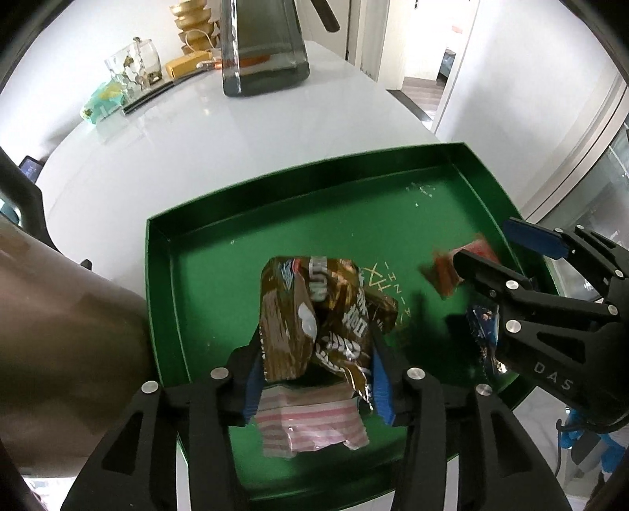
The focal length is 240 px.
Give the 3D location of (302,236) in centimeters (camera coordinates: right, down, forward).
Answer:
(-1.0, -2.1, 17.9)

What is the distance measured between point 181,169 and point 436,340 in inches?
11.29

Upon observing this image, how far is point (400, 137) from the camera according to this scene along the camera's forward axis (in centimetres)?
24.1

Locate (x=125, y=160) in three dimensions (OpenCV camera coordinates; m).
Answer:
(-0.265, -0.144, 0.233)

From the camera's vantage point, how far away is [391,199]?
0.196 m

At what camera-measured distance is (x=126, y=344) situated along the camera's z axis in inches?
3.79

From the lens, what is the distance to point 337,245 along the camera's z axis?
177 mm

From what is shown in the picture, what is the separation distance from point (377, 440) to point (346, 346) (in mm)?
87

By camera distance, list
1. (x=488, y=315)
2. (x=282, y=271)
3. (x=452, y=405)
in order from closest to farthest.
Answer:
1. (x=452, y=405)
2. (x=282, y=271)
3. (x=488, y=315)

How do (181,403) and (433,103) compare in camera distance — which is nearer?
(181,403)

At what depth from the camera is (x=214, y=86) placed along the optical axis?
304 millimetres

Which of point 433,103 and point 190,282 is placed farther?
point 433,103

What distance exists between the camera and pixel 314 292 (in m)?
0.103

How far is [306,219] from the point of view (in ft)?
0.608

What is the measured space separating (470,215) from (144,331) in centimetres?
27.9

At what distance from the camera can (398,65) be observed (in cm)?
150.0

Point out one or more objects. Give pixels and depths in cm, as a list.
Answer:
- brown oat packet (309, 315): 9.3 cm
- green tray (471, 165): 19.4 cm
- pink striped packet (310, 424): 10.6 cm

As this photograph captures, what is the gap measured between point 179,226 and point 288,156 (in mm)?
123
